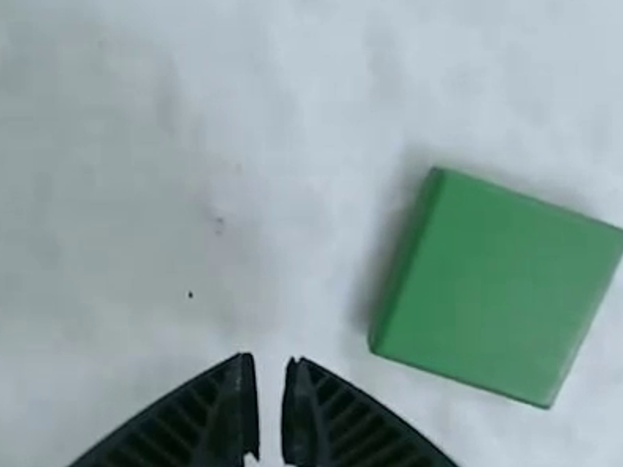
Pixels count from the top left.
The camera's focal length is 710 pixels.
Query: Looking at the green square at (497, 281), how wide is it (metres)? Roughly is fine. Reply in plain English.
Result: The green square at (497, 281) measures 0.04 m across.
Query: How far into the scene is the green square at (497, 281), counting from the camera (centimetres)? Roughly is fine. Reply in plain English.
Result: The distance between the lens and the green square at (497, 281) is 13 cm.
